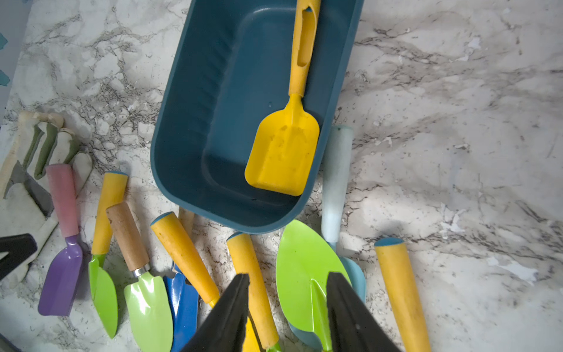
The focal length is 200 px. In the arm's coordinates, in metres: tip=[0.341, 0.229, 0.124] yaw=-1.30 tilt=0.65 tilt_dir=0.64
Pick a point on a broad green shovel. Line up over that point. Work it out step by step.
Broad green shovel: at (304, 258)
Going straight down, the gripper lands at: (310, 246)
Offset right in the image: about -0.006 m
Offset up in the image: about -0.012 m
Image right, in the arm's axes = (cos(yaw), sin(yaw)) = (cos(-1.30), sin(-1.30)) = (0.267, -0.964)
Image up, in the arm's axes = (-sin(yaw), cos(yaw)) = (0.964, 0.267)
Move = offset right * image right + offset up * image up = -0.006 * (0.267, -0.964) + (-0.012) * (0.964, 0.267) = (-0.013, 0.003) m
New position = tip + move = (0.341, 0.229) + (-0.013, 0.003) = (0.328, 0.232) m
Distance to move = sqrt((-0.013)^2 + 0.003^2) = 0.013 m
Lined up to begin with (within 0.02 m)? 0.013 < 0.02, so yes
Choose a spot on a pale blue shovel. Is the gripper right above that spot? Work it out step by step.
Pale blue shovel: at (336, 182)
Going straight down, the gripper lands at: (310, 246)
Offset right in the image: about 0.026 m
Offset up in the image: about 0.055 m
Image right, in the arm's axes = (cos(yaw), sin(yaw)) = (cos(-1.30), sin(-1.30)) = (0.267, -0.964)
Image up, in the arm's axes = (-sin(yaw), cos(yaw)) = (0.964, 0.267)
Move = offset right * image right + offset up * image up = 0.026 * (0.267, -0.964) + 0.055 * (0.964, 0.267) = (0.060, -0.010) m
New position = tip + move = (0.341, 0.229) + (0.060, -0.010) = (0.401, 0.219) m
Distance to move = sqrt(0.060^2 + (-0.010)^2) = 0.061 m
Lined up (within 0.02 m)? 0.061 >= 0.02, so no
